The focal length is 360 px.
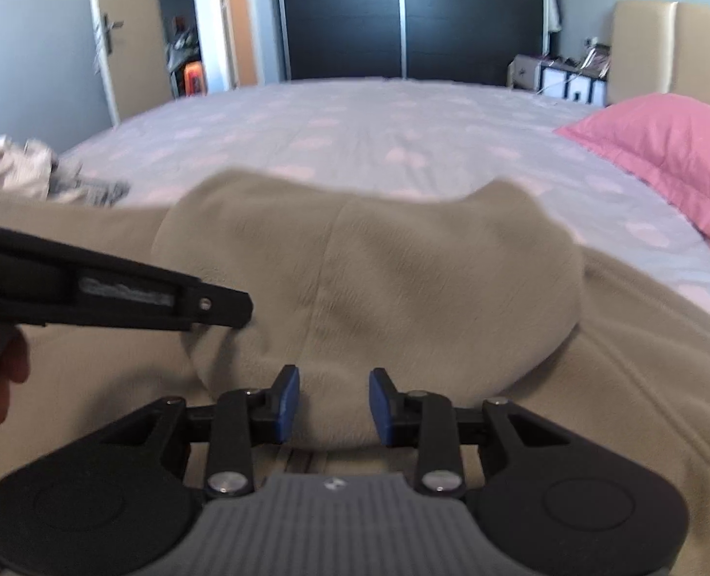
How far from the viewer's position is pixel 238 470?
5.9 centimetres

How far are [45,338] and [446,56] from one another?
7.817 ft

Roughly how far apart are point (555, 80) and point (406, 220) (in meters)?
1.583

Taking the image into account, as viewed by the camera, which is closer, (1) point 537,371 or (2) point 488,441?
(2) point 488,441

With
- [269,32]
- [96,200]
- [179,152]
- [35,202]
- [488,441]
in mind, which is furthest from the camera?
[269,32]

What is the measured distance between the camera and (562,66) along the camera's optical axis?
123.3 centimetres

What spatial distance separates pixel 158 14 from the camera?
5.689 feet

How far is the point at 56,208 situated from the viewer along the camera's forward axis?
11.59 inches

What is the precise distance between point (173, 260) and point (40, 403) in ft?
0.477

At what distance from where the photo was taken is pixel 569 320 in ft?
0.604

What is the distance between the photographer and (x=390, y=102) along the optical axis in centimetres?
86.7

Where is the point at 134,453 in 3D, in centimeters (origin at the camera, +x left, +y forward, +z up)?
(4.3, 5.7, -3.3)

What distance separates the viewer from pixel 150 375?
19.8 centimetres

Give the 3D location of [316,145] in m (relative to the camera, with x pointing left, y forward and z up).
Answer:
(0.064, 0.593, 0.244)

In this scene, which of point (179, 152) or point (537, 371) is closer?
point (537, 371)

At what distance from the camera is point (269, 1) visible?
5.709ft

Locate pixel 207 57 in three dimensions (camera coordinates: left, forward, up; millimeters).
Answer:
(1444, 2930, 2333)

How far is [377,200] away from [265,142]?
1.479 ft

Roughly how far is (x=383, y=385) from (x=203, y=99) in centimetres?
146.5

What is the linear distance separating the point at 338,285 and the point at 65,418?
19.9 cm

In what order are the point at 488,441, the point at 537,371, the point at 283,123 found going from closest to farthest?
1. the point at 488,441
2. the point at 537,371
3. the point at 283,123

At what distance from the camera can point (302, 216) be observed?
24.2cm

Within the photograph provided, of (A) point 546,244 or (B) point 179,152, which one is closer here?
(A) point 546,244
